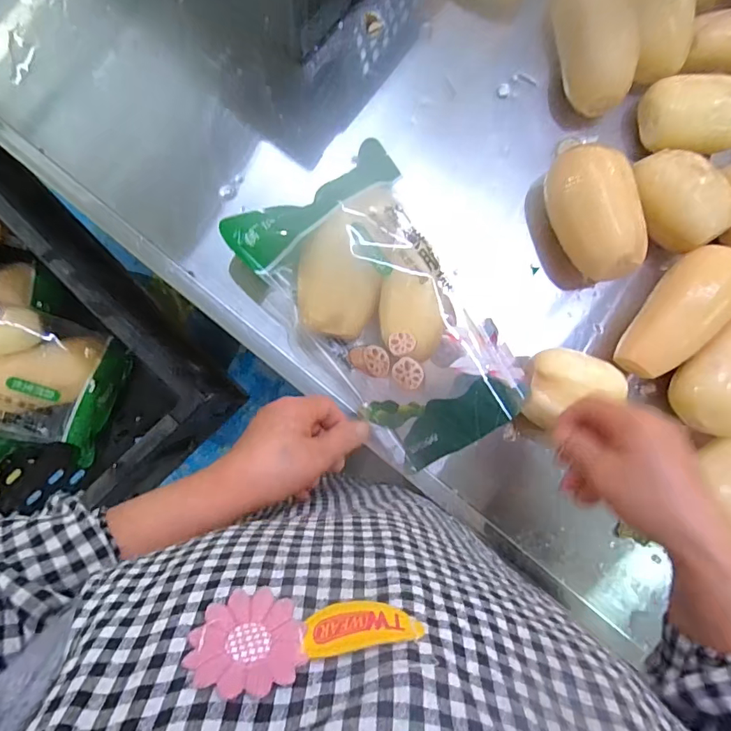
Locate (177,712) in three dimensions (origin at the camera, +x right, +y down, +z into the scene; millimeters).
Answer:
(-54, 100, 137)

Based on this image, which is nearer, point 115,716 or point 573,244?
point 115,716

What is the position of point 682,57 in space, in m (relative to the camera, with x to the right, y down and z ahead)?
(0.315, -0.306, 0.472)

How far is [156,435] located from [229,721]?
1.117 ft

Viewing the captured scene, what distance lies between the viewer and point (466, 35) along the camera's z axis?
0.51 m

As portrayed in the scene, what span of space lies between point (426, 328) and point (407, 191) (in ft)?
0.54

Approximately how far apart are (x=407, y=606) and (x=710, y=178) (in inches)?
19.02

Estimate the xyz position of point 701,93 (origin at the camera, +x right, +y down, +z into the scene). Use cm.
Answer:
(32.0, -25.8, 45.1)

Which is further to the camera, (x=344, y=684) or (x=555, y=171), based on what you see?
(x=555, y=171)

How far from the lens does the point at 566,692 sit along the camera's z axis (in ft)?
0.57

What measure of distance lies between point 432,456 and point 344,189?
0.852 ft

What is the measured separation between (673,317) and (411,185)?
28.2 cm

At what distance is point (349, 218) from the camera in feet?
1.35

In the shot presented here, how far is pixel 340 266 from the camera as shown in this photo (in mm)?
417

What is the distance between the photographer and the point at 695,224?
0.45m

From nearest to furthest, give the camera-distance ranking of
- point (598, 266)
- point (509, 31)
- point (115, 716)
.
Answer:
point (115, 716) < point (598, 266) < point (509, 31)

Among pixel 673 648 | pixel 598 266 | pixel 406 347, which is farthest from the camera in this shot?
pixel 598 266

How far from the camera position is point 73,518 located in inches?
11.55

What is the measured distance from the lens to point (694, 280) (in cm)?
44.0

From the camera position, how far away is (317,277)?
43.0 cm

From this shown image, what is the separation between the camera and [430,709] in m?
0.14

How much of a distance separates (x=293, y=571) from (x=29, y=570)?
7.10 inches
